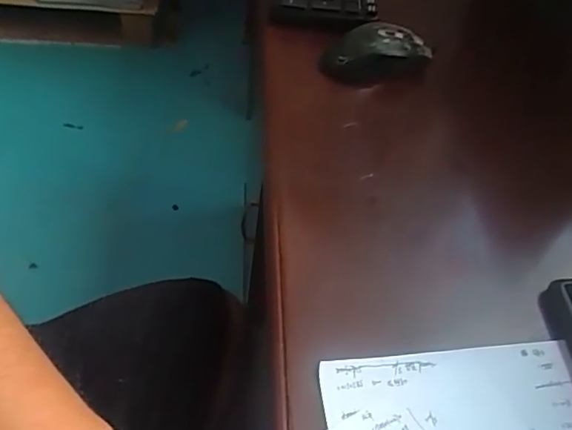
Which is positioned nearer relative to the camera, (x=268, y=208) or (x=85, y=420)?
(x=85, y=420)

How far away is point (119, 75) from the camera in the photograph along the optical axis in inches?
60.40

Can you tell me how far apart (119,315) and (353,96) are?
0.307 m

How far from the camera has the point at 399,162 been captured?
0.498 meters

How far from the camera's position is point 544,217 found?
0.473 meters

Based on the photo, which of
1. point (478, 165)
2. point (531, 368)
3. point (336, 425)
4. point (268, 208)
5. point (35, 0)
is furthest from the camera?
point (35, 0)

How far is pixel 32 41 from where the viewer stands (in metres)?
1.505

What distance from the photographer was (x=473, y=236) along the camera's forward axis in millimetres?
457

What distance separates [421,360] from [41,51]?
147.7 centimetres

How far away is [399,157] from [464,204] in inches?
2.81

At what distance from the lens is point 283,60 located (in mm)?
596

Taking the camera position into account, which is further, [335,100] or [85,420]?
[335,100]

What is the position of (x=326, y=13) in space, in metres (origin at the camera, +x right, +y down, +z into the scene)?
(0.043, -0.216, 0.599)

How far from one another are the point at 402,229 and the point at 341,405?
15.4cm

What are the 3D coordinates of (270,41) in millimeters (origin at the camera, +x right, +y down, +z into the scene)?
(-17, -190, 613)

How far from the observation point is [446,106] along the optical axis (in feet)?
1.853

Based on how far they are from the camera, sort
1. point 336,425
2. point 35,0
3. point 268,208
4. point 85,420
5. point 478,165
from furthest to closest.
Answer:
1. point 35,0
2. point 478,165
3. point 268,208
4. point 336,425
5. point 85,420

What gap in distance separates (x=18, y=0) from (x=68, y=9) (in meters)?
0.122

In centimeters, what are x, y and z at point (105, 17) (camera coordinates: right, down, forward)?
(-47.1, -51.6, 145.9)

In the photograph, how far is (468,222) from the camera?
46.2 centimetres

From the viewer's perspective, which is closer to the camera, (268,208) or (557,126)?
(268,208)

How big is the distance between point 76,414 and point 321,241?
0.225 metres

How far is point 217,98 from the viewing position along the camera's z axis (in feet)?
4.820
